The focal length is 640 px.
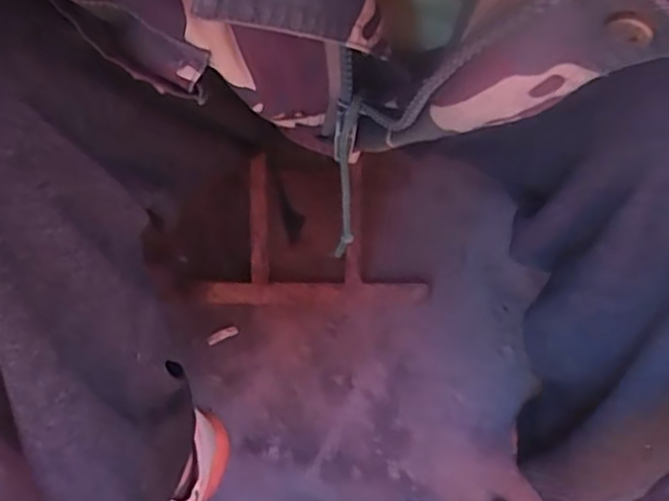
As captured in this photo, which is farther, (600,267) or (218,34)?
(600,267)

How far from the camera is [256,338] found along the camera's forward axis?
762 mm

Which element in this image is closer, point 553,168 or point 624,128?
point 624,128

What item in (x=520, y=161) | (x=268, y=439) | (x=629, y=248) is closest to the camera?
(x=629, y=248)

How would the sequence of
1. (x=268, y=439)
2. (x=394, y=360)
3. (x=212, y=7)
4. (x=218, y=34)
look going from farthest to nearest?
(x=394, y=360) → (x=268, y=439) → (x=218, y=34) → (x=212, y=7)

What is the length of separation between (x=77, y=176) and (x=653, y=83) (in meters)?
0.23

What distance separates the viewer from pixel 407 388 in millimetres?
718

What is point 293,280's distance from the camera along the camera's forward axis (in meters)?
0.82

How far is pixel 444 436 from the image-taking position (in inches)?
26.91

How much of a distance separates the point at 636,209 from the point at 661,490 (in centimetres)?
12.3

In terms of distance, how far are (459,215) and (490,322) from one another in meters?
0.18

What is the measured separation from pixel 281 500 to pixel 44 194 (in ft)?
1.52

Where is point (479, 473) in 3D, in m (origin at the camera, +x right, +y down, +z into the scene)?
(0.147, 0.227, 0.657)

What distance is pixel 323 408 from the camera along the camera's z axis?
698 millimetres

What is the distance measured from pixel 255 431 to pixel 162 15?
0.53m

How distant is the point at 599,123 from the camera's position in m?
0.27

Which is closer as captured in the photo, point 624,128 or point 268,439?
point 624,128

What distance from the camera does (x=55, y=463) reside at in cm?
30.4

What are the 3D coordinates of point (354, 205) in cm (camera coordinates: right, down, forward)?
(2.4, -5.4, 77.5)

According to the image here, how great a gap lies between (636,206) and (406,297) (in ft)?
1.69

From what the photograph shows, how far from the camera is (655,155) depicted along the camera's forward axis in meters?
0.26

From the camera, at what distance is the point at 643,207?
27.7cm

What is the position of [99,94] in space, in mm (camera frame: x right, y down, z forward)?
(-100, -66, 268)
